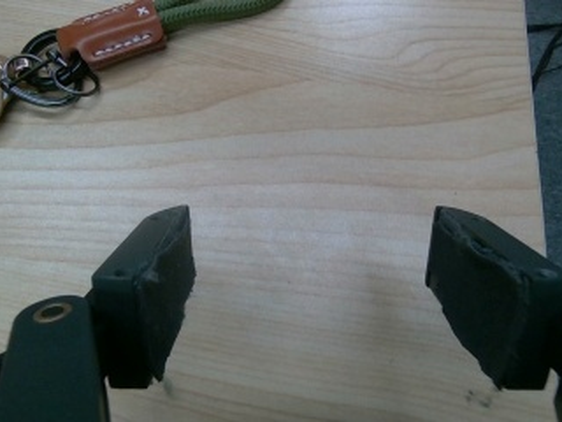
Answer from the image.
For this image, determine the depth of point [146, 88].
Estimated at 14.9 centimetres.
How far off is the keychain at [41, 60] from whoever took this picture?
14.7 centimetres or so.
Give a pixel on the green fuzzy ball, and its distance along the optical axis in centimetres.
I can't spot any green fuzzy ball.
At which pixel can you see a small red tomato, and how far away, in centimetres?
No small red tomato in view, so I can't say.
